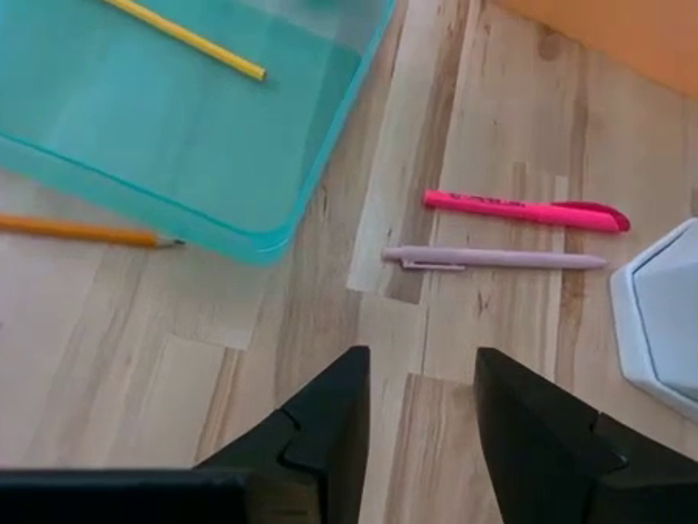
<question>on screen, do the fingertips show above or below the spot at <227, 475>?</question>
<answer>above</answer>
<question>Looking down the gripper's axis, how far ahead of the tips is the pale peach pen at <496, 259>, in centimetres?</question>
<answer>20</answer>
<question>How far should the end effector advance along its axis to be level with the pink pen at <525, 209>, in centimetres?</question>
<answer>22</answer>
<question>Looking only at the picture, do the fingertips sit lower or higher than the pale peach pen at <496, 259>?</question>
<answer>lower</answer>
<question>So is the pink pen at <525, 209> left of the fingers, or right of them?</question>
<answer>right</answer>
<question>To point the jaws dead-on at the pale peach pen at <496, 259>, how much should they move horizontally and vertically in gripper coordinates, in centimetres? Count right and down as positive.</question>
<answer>[6, 4]</answer>
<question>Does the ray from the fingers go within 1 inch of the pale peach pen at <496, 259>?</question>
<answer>no</answer>
